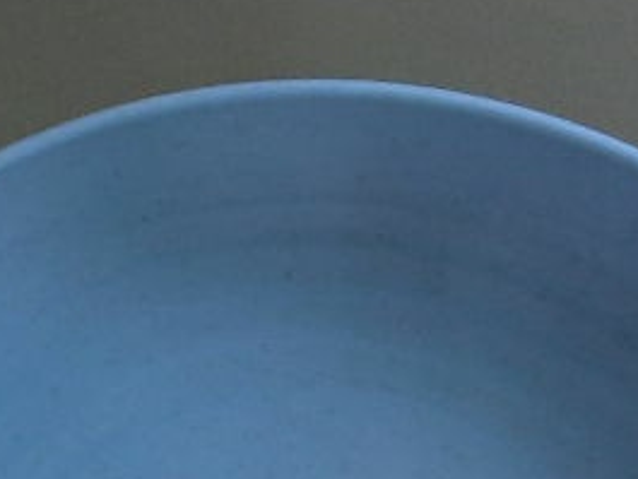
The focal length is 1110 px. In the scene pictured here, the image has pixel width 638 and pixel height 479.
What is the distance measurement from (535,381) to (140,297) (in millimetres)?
69

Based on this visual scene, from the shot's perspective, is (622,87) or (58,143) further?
(622,87)

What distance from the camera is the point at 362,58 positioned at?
0.207 meters

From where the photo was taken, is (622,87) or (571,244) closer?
(571,244)

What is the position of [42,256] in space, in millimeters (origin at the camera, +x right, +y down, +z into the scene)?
(-47, 3, 185)

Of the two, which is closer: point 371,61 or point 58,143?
point 58,143

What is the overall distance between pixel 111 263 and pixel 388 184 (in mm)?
49

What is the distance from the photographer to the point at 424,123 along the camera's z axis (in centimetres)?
17.8

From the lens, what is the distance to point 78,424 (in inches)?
7.60

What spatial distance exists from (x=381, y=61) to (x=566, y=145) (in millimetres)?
46

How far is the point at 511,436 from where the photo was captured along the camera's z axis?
7.46 inches

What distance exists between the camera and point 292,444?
19.2 centimetres

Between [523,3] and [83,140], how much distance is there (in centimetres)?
8.4

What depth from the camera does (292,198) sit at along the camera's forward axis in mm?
186

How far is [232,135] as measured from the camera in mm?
180

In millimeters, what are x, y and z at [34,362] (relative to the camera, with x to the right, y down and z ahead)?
(-50, 21, 191)

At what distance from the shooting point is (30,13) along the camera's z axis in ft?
0.700

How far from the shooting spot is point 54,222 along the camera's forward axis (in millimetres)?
183

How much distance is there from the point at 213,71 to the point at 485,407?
0.079 m

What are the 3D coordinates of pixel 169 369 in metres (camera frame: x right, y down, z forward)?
(-0.026, 0.023, 0.193)
